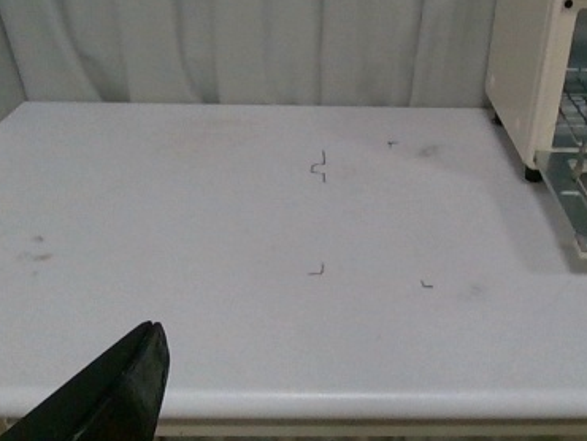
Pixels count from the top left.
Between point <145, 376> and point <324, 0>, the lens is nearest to point <145, 376>.
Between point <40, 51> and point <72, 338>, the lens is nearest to point <72, 338>.
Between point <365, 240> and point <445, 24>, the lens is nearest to point <365, 240>.
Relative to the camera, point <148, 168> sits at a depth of 72cm.
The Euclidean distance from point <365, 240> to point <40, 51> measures 48cm.
